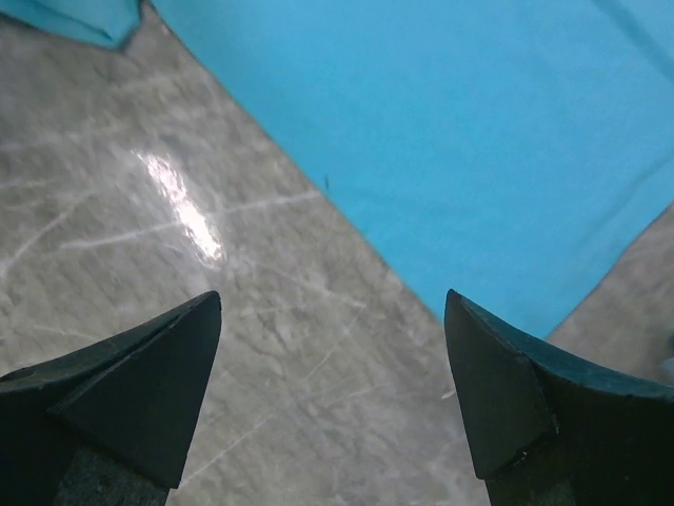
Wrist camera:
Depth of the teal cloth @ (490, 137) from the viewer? Depth: 28.6 cm.
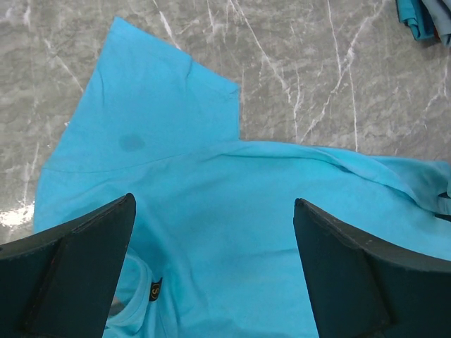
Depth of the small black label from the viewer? Depth: 25.4 cm.
